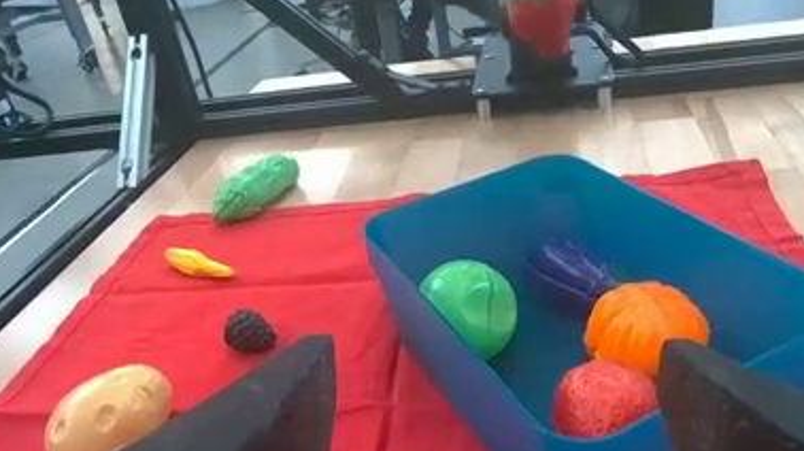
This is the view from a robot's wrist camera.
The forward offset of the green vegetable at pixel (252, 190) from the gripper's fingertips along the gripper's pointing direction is 41 cm.
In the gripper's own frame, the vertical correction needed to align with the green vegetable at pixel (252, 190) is 7 cm down.
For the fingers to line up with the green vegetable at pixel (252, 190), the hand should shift 15 cm to the left.
